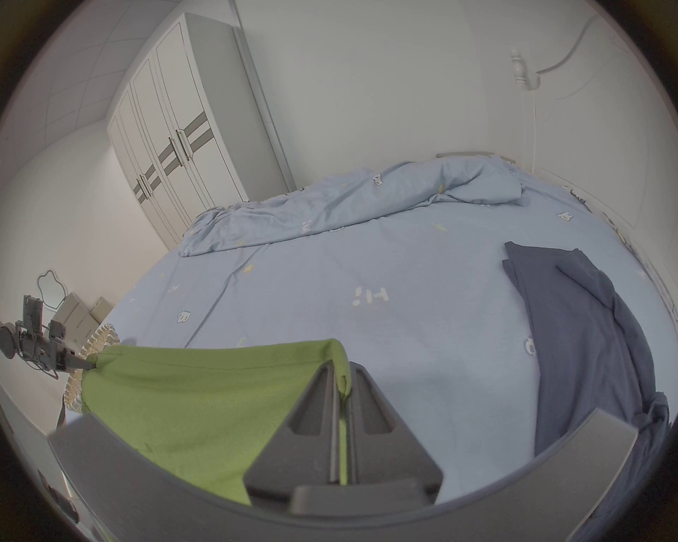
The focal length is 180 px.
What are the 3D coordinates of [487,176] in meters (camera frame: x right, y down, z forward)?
(0.391, -0.249, 0.367)

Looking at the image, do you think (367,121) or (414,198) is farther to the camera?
(367,121)

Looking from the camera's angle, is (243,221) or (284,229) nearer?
(284,229)

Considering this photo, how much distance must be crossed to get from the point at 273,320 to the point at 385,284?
0.172 metres

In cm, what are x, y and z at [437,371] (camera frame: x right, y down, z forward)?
(9.6, 9.7, 15.1)

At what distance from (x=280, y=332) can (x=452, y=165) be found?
0.568 meters

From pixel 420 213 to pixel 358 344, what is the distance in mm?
348

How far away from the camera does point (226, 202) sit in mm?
1101

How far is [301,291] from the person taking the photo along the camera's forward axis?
0.296 m

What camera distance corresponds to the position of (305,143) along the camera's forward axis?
3.955ft

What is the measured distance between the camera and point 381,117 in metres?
0.993

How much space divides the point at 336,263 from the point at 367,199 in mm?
213

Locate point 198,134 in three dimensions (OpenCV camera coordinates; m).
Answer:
(-0.860, -0.838, 0.787)

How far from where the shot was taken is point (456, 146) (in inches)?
38.86

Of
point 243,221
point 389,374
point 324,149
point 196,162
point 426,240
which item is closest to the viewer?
point 389,374

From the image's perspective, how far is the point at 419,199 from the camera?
43.1cm

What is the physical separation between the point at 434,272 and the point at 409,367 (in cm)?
14.7

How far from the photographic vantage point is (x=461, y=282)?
22.4 cm

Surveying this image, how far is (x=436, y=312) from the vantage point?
0.202 m

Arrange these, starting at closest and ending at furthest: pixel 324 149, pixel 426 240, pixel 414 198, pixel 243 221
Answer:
pixel 426 240, pixel 414 198, pixel 243 221, pixel 324 149

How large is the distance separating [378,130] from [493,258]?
1.250 meters

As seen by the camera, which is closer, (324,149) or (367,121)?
(367,121)

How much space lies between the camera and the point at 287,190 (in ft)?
4.756
